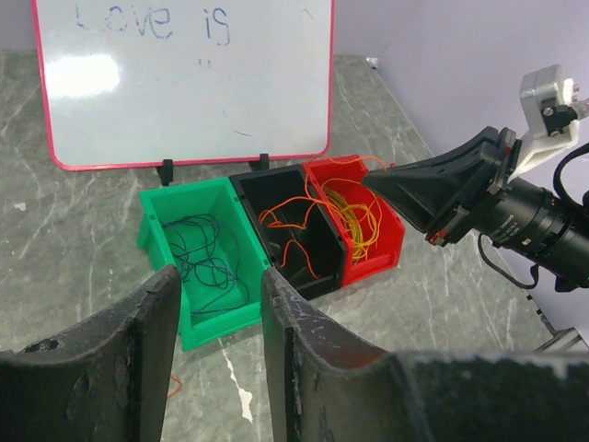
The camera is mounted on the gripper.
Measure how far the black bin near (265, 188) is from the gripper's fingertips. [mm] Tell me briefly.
Roughly 409 mm.
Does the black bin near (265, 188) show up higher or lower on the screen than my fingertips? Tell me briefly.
The black bin near (265, 188) is higher in the photo.
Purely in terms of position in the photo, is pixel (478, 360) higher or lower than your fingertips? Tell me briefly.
In the photo, pixel (478, 360) appears lower than the fingertips.
